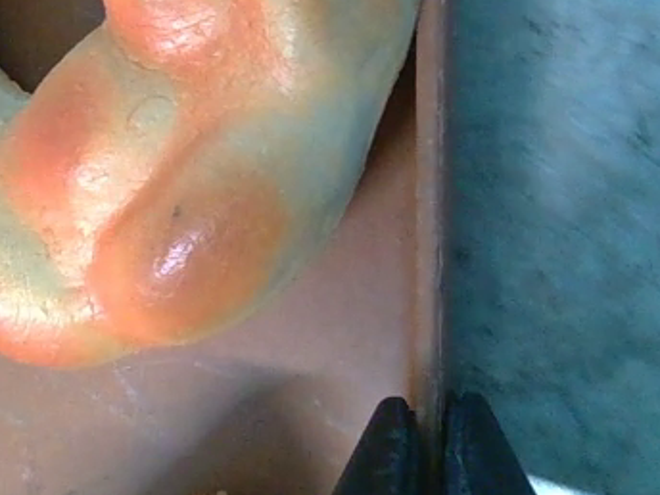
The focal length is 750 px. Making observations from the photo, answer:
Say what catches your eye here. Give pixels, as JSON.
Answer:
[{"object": "ring doughnut", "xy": [192, 10]}]

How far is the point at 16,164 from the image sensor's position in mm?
94

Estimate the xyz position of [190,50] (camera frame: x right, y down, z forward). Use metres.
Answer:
(-0.015, -0.021, 0.081)

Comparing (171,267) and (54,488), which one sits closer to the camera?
(171,267)

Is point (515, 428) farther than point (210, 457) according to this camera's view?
No

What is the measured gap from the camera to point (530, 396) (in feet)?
0.309

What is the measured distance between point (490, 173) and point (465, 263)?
1.2 centimetres

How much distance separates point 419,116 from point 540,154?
15mm

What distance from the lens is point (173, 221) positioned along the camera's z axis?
0.081m

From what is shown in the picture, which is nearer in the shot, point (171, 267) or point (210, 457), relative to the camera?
point (171, 267)

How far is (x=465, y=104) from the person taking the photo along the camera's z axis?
0.299ft

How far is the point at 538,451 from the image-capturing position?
95 millimetres

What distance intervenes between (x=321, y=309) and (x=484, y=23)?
45mm

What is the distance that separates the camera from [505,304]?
0.093 metres

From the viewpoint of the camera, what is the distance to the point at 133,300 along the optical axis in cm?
8.4

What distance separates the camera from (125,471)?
0.132 meters

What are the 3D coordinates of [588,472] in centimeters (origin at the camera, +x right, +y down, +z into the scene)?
(3.2, 2.8, 9.2)

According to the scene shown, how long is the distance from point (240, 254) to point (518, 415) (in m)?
0.042
